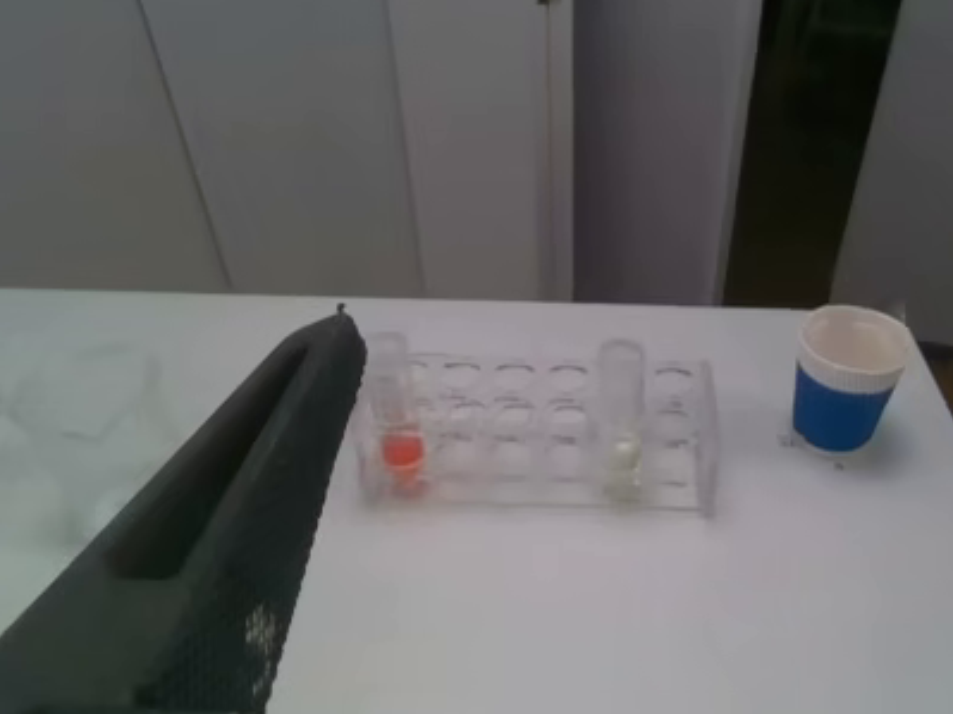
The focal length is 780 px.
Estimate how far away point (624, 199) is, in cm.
138.2
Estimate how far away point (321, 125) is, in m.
1.343
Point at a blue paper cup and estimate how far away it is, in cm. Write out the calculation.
Location: (856, 340)
Endpoints: (844, 452), (859, 309)
Size in the image = √((859 - 844)² + (452 - 309)²) = 144 px
Physical size ≈ 10.2 cm
Distance = focal length × physical size / size in the image = 780 × 10.2 / 144 = 55.2 cm
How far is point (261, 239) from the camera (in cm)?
150.5
